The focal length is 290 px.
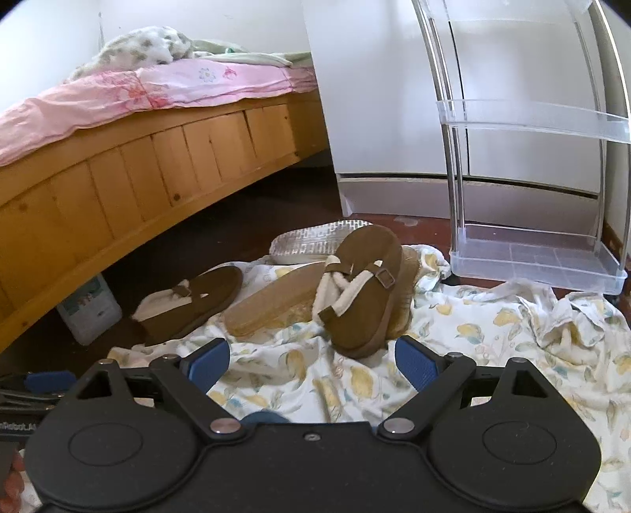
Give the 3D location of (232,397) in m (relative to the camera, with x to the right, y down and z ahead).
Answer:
(-0.105, 0.160, 0.350)

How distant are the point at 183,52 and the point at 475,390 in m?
0.72

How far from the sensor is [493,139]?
19.69 inches

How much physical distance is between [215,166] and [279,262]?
264 mm

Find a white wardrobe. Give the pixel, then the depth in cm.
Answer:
(379, 118), 61.6 cm

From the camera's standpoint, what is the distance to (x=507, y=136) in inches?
18.81

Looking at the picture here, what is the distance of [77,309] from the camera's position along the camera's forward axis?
1.578 ft

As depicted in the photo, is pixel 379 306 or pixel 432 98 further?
pixel 432 98

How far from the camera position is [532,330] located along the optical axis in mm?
323

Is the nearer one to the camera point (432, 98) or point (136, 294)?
point (432, 98)

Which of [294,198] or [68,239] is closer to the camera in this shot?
[68,239]

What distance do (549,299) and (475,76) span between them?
459 millimetres

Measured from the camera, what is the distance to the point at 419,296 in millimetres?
438

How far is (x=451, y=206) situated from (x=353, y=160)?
1.232 feet

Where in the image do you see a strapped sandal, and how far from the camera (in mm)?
(363,288), 389 mm

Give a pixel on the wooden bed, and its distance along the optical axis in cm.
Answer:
(138, 174), 45.4 cm

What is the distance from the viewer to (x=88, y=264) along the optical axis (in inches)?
15.27

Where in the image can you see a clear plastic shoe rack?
[536,261]

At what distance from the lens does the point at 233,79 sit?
0.55 meters

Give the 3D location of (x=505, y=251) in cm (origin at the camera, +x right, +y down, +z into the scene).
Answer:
(37.5, -4.4, 48.5)

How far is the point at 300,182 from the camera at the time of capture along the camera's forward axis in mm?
1239
